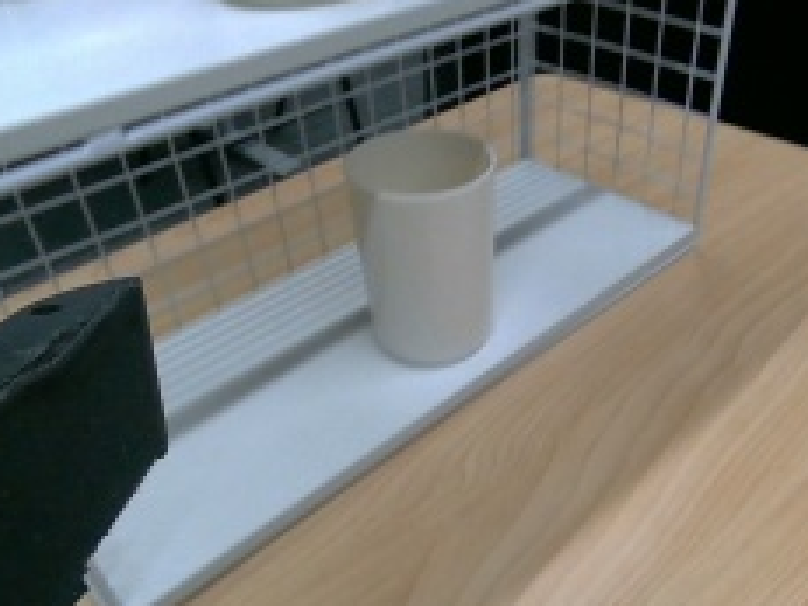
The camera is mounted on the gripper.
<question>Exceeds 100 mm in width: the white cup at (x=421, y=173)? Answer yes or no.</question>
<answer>No</answer>
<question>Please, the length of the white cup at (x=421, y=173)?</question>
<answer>118 mm</answer>
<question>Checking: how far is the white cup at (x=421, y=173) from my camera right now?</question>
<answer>395 mm</answer>
